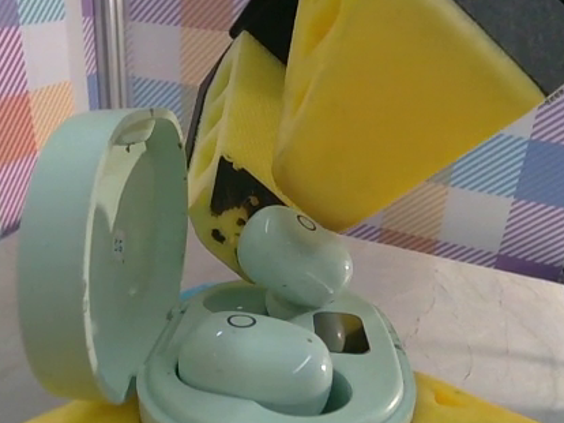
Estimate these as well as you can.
### in the image, relative to the case lid at 105,220, is the seated earbud at 262,359 left or right?
right

### In the image, to move the seated earbud at 262,359 to the case lid at 105,220, is the direction down or up?
up

